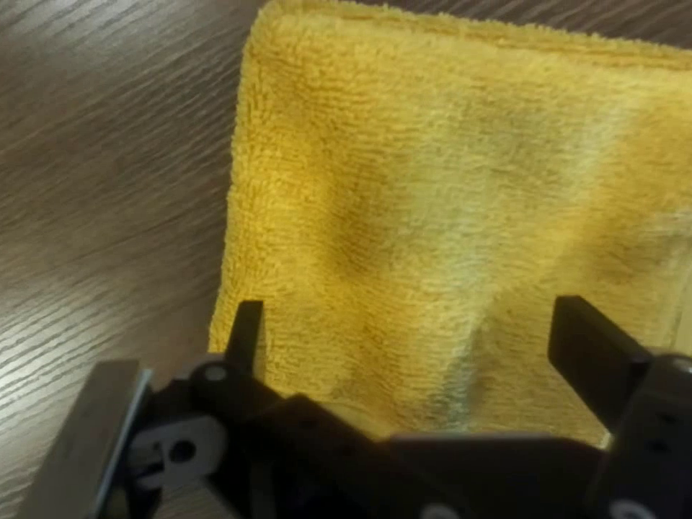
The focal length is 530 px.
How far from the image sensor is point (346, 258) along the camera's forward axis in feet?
0.607

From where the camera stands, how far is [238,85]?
0.175 m

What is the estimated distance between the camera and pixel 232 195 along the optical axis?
17.9 cm

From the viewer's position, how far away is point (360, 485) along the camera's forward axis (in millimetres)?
77

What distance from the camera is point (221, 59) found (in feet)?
0.563

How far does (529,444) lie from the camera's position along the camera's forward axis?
0.312 feet

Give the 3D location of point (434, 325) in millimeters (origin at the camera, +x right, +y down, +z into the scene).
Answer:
(31, 23, 186)

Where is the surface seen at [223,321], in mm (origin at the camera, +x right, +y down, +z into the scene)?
(-45, 23, 192)

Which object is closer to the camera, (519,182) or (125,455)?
(125,455)

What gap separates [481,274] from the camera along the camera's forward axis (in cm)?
18.5

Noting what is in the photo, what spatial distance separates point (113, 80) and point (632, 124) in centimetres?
16.7

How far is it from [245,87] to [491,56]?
76mm

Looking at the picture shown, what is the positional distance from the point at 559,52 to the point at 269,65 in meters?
0.087

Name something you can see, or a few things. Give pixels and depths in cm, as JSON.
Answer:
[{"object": "towel", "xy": [473, 181], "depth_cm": 17.3}]

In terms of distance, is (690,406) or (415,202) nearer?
(690,406)

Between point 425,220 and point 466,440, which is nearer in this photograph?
point 466,440

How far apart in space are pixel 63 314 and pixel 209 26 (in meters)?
0.123

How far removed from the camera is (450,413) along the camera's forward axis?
0.651 ft
